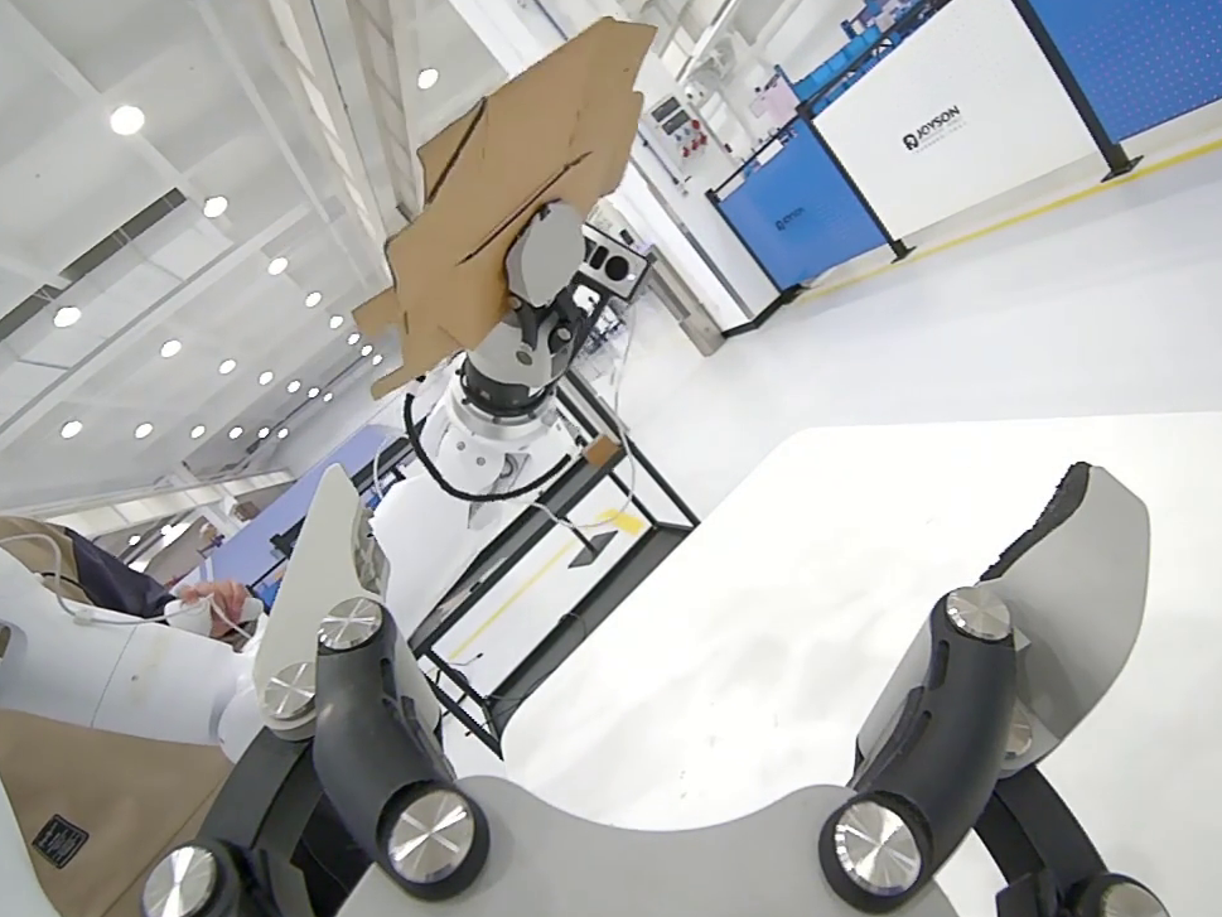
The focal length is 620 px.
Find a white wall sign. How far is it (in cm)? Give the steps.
Location: (964, 115)
Opposite edges: (851, 176), (1044, 60)
Apparent span = sqrt((1044 - 851)^2 + (176 - 60)^2) = 225 px
Actual span ≈ 102.2 cm
Depth = focal length * actual span / apparent span = 620 * 102.2 / 225 = 281.6 cm
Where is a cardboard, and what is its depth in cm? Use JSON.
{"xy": [554, 134], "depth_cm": 26.6}
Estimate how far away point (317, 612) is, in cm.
9.3
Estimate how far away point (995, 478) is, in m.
0.52
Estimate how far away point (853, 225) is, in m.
3.43
